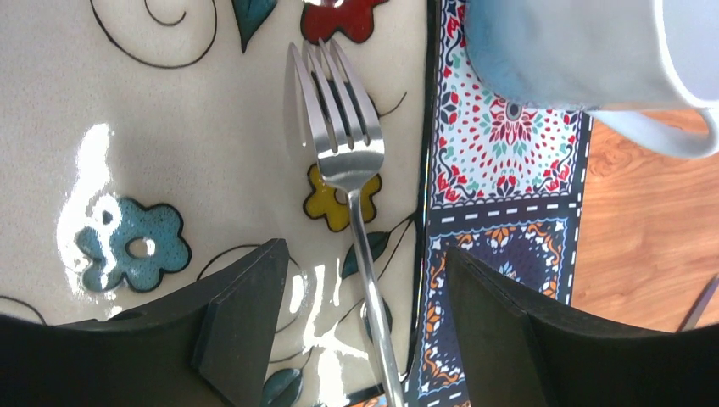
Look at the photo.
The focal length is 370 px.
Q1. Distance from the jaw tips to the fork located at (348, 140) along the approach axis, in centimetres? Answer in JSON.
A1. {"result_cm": 2.6}

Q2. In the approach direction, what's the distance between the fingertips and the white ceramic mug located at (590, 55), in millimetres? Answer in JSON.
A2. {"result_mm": 39}

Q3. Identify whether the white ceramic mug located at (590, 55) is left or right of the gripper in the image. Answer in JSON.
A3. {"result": "right"}

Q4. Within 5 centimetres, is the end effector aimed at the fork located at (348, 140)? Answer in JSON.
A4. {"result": true}

